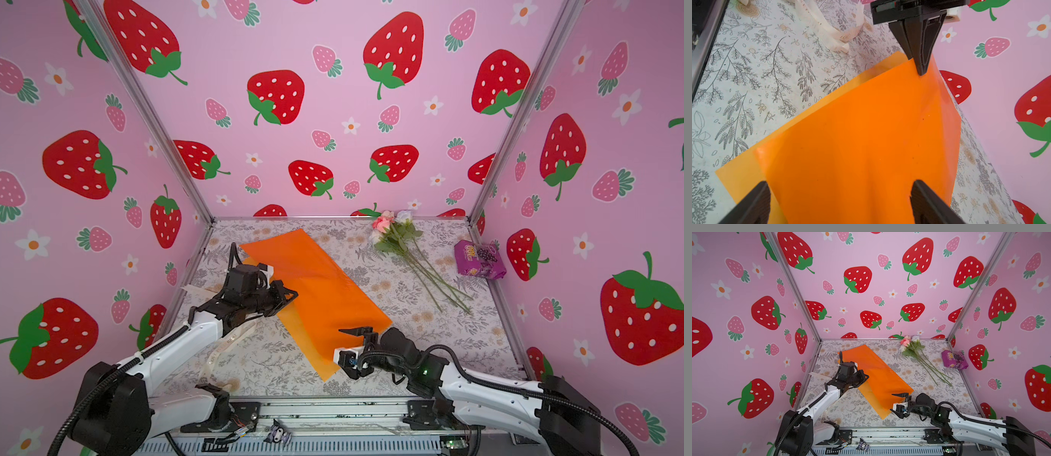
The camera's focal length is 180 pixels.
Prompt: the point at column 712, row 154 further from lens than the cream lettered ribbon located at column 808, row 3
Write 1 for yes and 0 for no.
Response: 0

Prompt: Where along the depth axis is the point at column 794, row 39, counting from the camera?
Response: about 0.316 m

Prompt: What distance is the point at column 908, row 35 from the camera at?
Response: about 0.219 m

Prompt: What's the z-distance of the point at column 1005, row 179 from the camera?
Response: about 0.616 m

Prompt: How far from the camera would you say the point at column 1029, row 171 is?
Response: about 0.585 m

